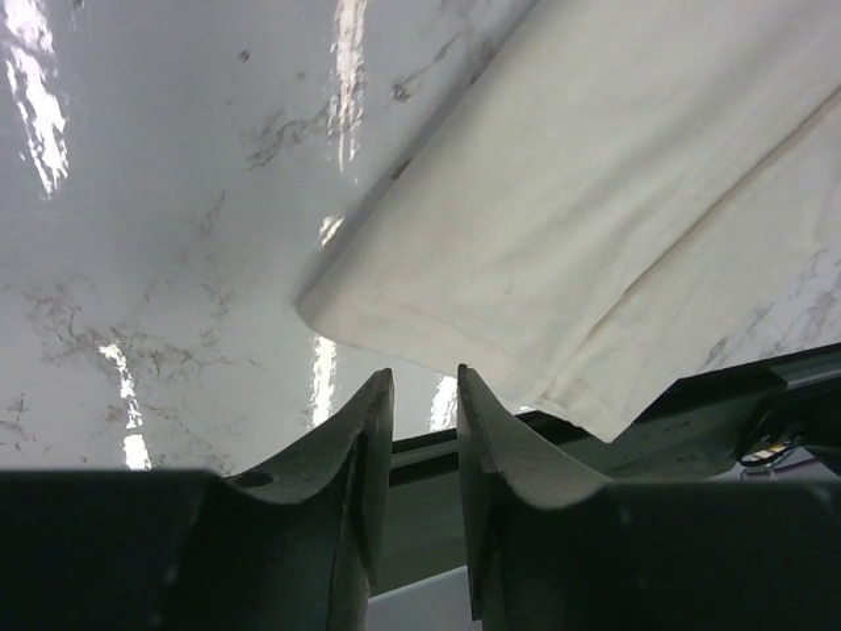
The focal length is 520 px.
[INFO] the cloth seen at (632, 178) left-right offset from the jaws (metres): right: 0.087
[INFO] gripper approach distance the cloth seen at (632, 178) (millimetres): 99
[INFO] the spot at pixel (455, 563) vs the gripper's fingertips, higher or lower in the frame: lower
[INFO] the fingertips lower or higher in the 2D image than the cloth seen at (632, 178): lower
